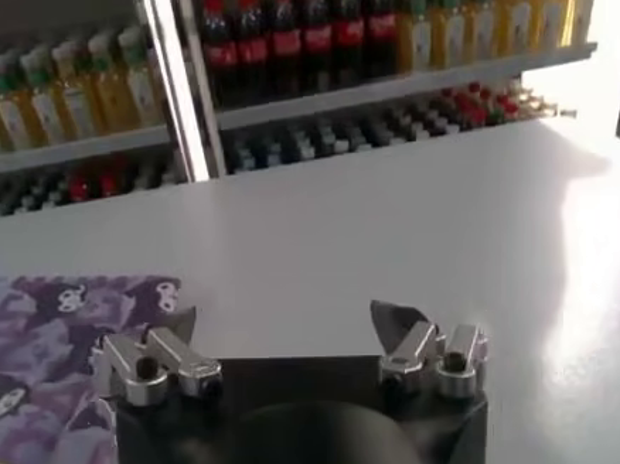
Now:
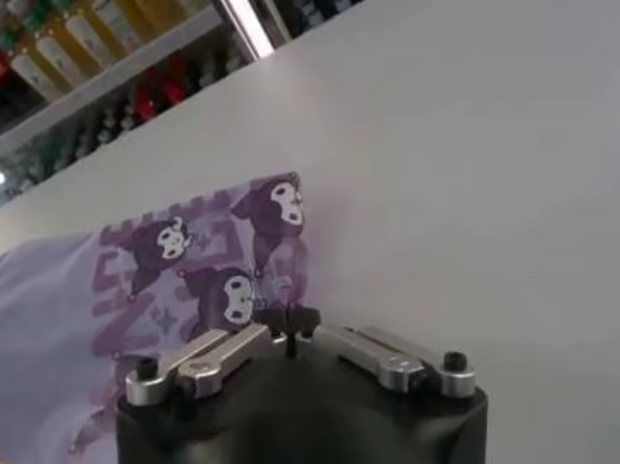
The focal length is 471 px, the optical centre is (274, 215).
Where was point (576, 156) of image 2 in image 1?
[362, 309]
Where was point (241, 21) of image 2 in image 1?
[187, 146]
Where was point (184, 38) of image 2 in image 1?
[133, 143]
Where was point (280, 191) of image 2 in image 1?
[164, 287]
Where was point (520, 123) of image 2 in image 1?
[339, 281]
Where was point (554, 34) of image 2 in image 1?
[379, 231]
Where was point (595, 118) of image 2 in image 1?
[381, 289]
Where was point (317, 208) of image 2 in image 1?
[192, 303]
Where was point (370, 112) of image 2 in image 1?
[252, 247]
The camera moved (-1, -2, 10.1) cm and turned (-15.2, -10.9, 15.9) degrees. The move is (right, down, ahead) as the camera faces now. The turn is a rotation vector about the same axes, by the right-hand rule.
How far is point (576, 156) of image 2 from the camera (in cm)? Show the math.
In image 1: (362, 309)
Lens distortion: small
Without the rotation = (362, 309) rotated by (15.2, 10.9, -15.9) degrees = (464, 144)
Parallax in x = 464 - 576 = -112 px
Pixels from centre = 464 - 274 = 190 px
Depth = (focal length × move right - pixels from centre × move ahead) / parallax = (471 × (-1) - 190 × 10.1) / (-112) = (-471 - 1919) / (-112) = -2390 / (-112) = 21.3 cm
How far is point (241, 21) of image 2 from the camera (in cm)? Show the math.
In image 1: (187, 146)
Lens distortion: small
Without the rotation = (187, 146) rotated by (15.2, 10.9, -15.9) degrees = (240, 30)
Parallax in y = 30 - 21 = 9 px, too small to triangulate
Depth by eye ≈ 82.0 cm
